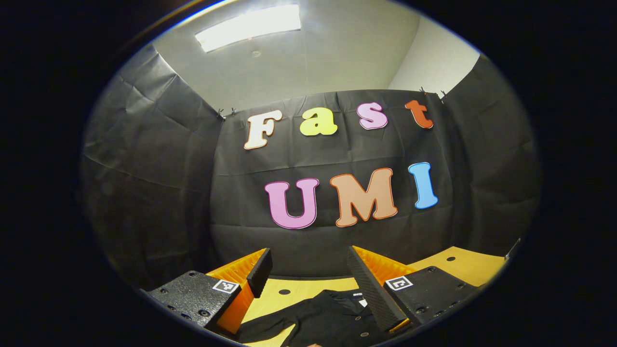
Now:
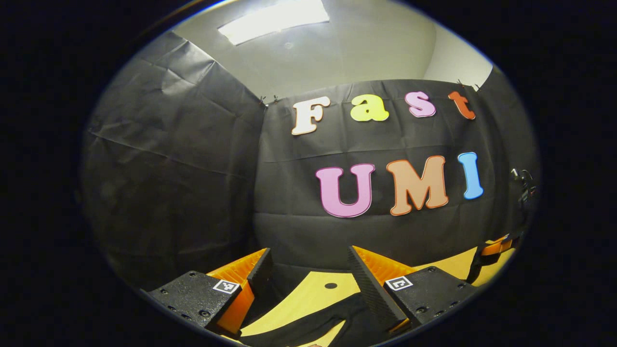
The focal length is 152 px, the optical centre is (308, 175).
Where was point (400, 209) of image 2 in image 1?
[346, 221]
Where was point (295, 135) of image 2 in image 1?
[247, 150]
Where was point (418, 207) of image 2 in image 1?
[365, 218]
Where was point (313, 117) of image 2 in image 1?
[264, 132]
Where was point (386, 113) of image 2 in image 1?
[335, 127]
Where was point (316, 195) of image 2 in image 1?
[266, 208]
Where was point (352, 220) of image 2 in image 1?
[300, 231]
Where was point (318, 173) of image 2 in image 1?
[267, 187]
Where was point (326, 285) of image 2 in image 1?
[280, 291]
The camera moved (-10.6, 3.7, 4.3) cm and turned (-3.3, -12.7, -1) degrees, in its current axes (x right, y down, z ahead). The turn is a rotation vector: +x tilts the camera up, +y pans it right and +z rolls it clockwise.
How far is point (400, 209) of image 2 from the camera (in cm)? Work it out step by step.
Match in image 1: (346, 221)
Lens distortion: too large to triangulate
Estimated depth ≈ 61.7 cm
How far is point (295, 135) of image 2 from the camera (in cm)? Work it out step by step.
Match in image 1: (247, 150)
Lens distortion: too large to triangulate
Estimated depth ≈ 95.7 cm
